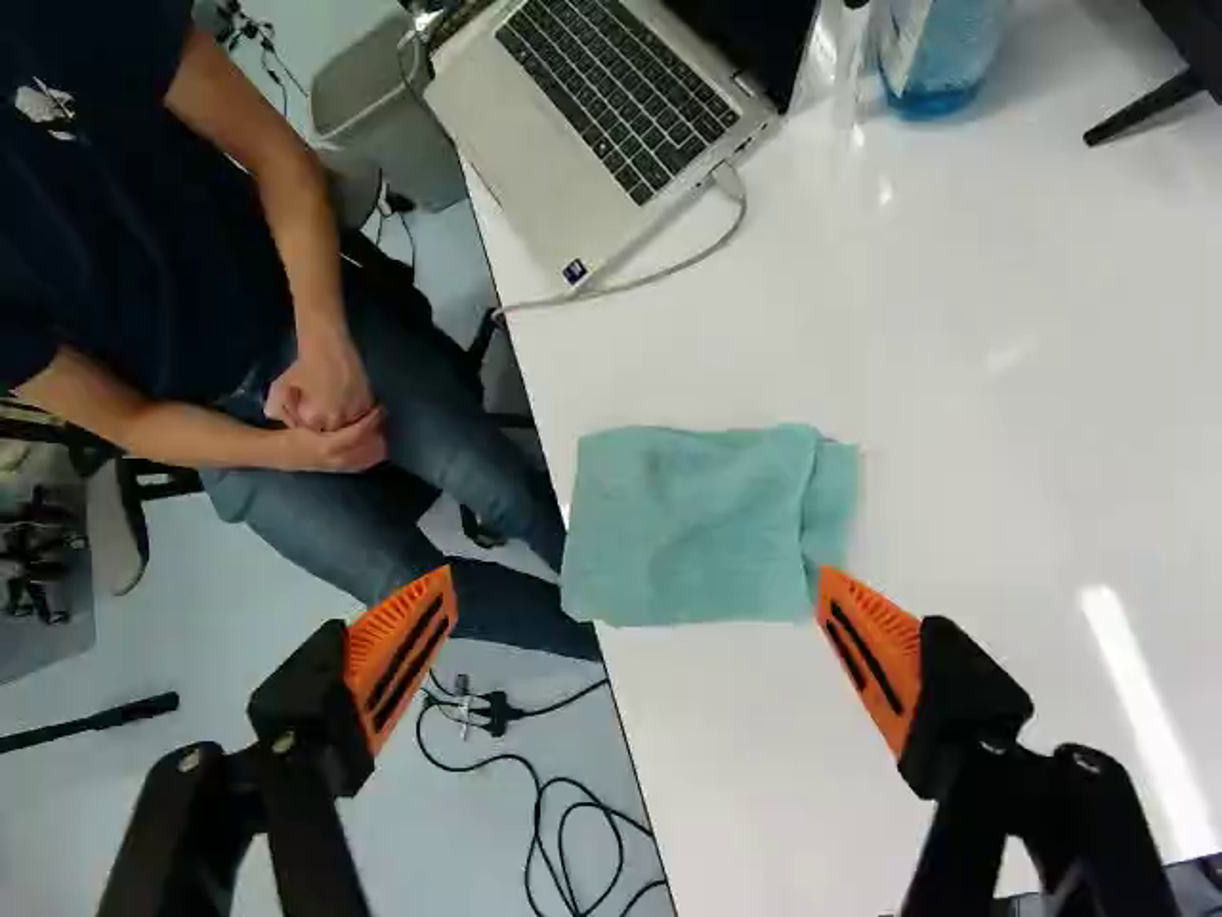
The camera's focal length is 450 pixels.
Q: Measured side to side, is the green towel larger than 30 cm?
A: No.
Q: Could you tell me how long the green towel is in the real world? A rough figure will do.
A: 20 cm.
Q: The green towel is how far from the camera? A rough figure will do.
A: 30 cm.
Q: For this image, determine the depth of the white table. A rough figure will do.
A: 29 cm.
